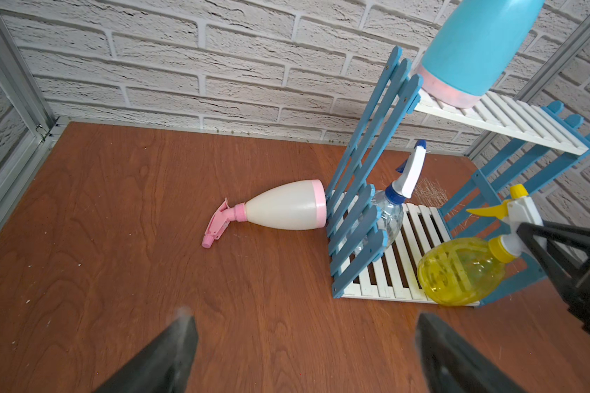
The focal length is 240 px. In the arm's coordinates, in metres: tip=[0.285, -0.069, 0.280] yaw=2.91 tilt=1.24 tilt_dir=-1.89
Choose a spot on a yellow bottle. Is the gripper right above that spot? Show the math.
Yellow bottle: pixel (454, 271)
Going straight down, the gripper lands: below the image
Offset right in the image ≈ 0.268 m
Offset up in the image ≈ 0.130 m
Image right, in the arm's axes = (cos(yaw), sin(yaw)) = (cos(2.91), sin(2.91)) = (-0.973, 0.230)
Image up, in the arm's axes = (-sin(yaw), cos(yaw)) = (-0.230, -0.973)
Move = offset right · image right + offset up · image up = 0.268 · (-0.973, 0.230) + 0.130 · (-0.230, -0.973) = (-0.291, -0.065) m
Goal = tip + move = (0.285, -0.069) + (-0.291, -0.065) = (-0.006, -0.134) m
Distance to move = √((-0.291)² + (-0.065)²) = 0.298 m
Lined up (within 0.02 m)? 0.298 ≥ 0.02, so no
